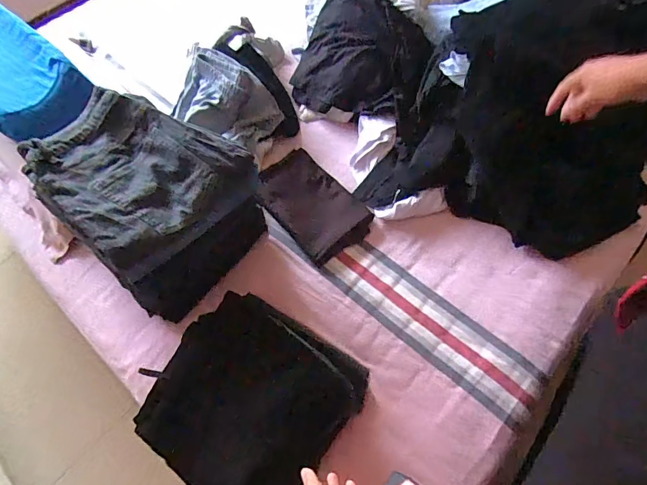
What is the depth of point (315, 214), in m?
0.940
